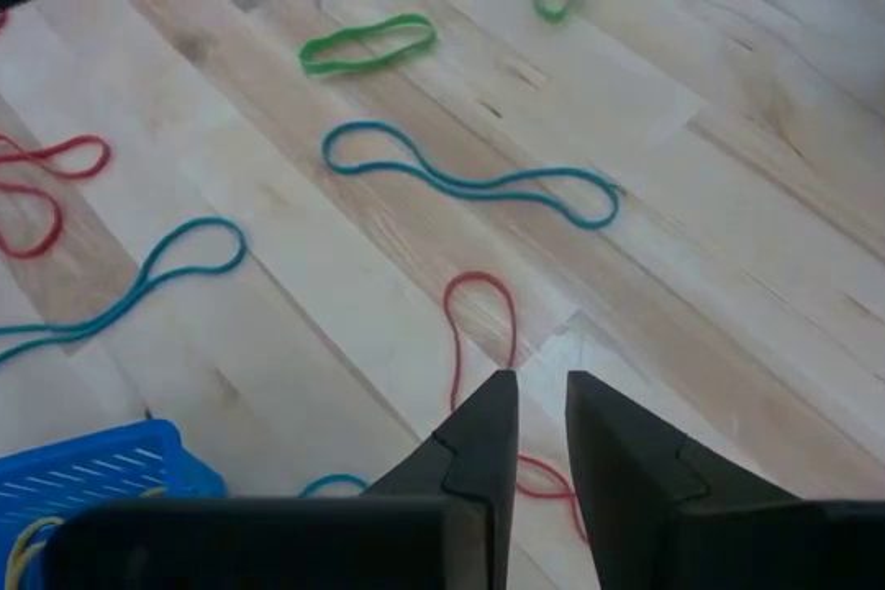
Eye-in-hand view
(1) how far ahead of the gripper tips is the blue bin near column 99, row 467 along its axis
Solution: 0.049 meters.
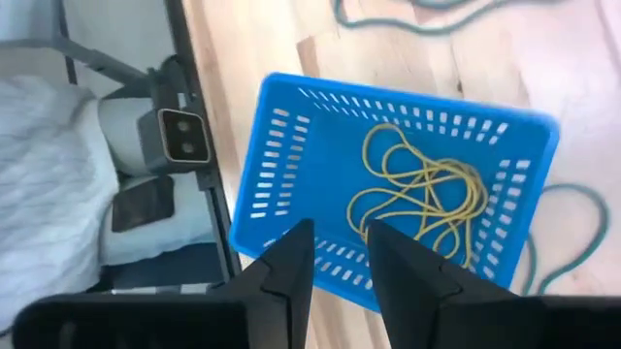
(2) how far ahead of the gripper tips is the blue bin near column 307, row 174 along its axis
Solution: 0.127 meters.
